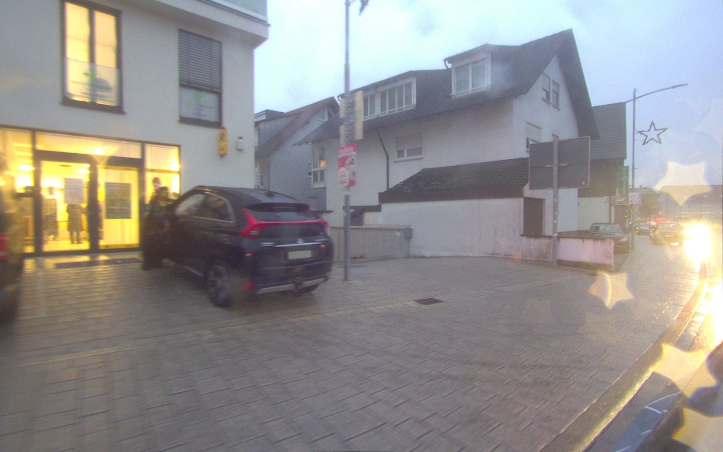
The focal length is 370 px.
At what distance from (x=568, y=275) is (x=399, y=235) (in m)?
7.30

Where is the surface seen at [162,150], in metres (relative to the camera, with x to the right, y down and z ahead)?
(-5.35, -1.90, 10.32)

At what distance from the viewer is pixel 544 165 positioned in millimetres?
12243

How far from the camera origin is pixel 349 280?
7.67m

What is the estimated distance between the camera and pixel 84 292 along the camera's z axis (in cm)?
541

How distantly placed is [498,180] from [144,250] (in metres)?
12.1

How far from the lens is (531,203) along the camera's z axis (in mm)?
13975

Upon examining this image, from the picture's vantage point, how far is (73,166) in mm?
8823

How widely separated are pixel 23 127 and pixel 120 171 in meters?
2.02

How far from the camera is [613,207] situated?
2905 centimetres

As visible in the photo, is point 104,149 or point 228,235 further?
point 104,149

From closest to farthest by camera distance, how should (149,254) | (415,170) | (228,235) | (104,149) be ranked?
(228,235) → (149,254) → (104,149) → (415,170)

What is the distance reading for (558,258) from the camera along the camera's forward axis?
1190 centimetres

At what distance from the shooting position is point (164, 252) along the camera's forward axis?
640cm

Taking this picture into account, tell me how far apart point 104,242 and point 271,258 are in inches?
255

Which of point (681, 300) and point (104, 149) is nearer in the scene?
point (681, 300)

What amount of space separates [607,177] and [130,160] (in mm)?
32216

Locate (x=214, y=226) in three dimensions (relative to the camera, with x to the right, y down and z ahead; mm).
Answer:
(-2113, 76, 5573)

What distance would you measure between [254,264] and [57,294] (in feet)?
9.55

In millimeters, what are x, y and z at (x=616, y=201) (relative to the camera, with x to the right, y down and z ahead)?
(20055, -1474, 28855)

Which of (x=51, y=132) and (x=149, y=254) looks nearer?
(x=149, y=254)

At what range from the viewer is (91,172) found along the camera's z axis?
9035 millimetres

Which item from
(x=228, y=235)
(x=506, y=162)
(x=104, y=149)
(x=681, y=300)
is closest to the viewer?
(x=228, y=235)
